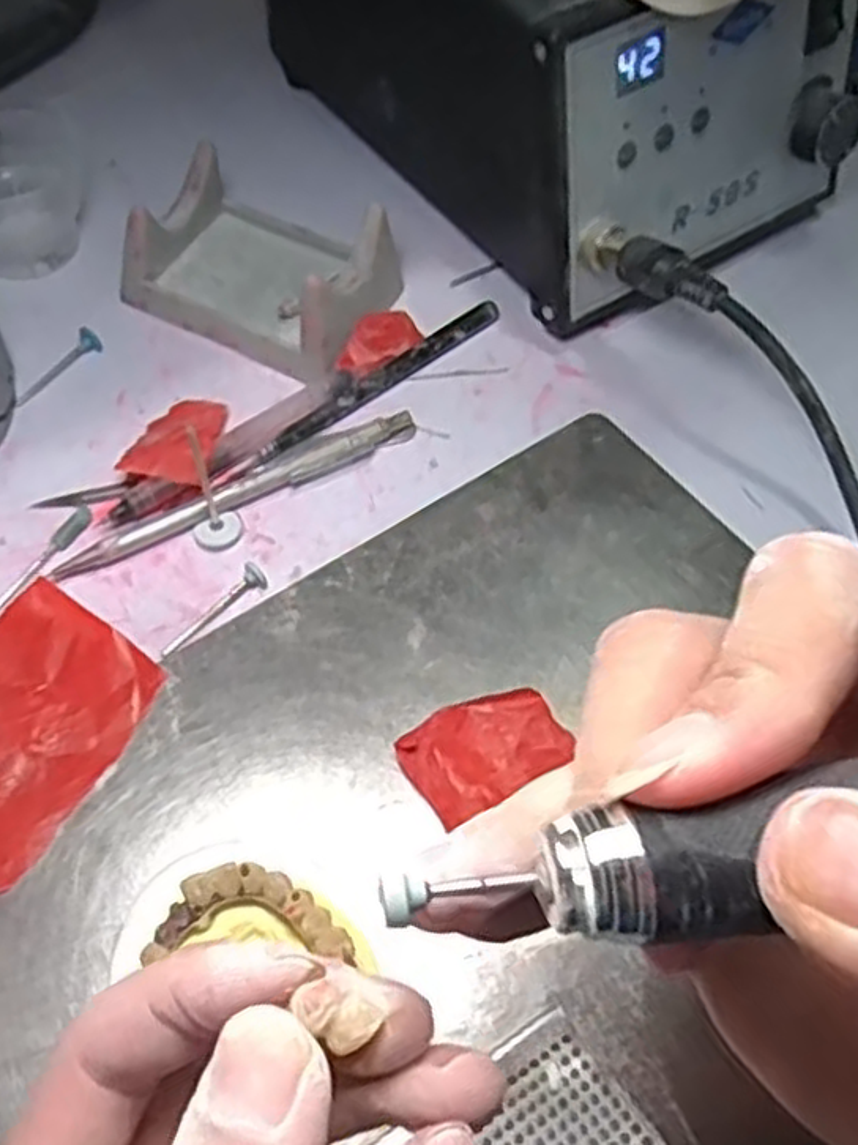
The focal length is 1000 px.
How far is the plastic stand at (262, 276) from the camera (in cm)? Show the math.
Opposite edges: (139, 207), (380, 312)
True size ≈ 10.5 cm
Apparent size = √((380 − 139)² + (312 − 207)²) = 263 px
Depth = focal length × true size / apparent size = 1000 × 10.5 / 263 = 39.9 cm
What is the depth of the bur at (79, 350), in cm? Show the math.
Opposite edges: (89, 327), (17, 407)
True size ≈ 4.3 cm
Apparent size = √((89 − 17)² + (407 − 327)²) = 108 px
Depth = focal length × true size / apparent size = 1000 × 4.3 / 108 = 39.8 cm
